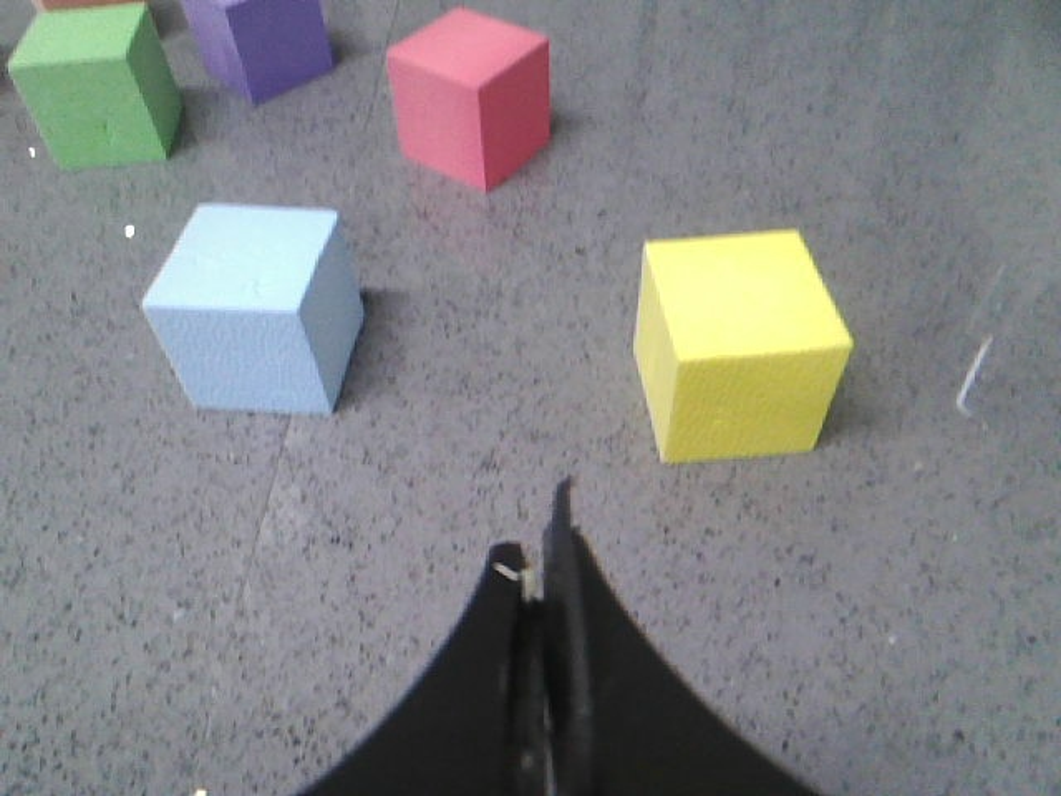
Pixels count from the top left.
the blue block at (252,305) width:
9.2 centimetres
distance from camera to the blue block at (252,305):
30.1 centimetres
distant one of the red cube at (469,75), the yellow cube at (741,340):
the red cube
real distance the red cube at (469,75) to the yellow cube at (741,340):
21.1 centimetres
